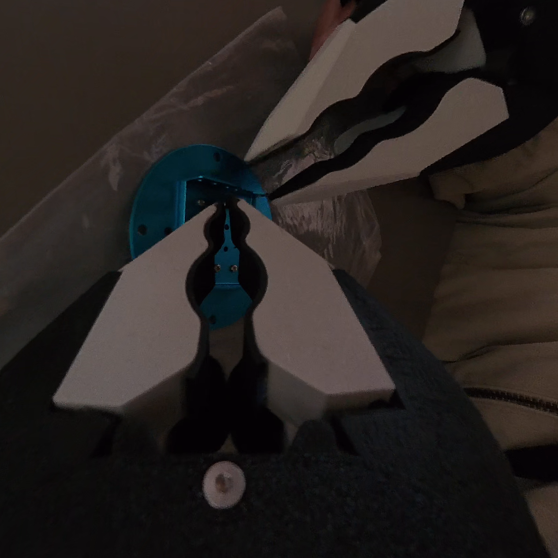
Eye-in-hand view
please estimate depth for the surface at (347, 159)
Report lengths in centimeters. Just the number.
15.1
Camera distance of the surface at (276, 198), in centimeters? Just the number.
15.4
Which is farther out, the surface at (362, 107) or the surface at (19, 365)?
surface at (362, 107)
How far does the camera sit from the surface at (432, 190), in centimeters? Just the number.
32.6
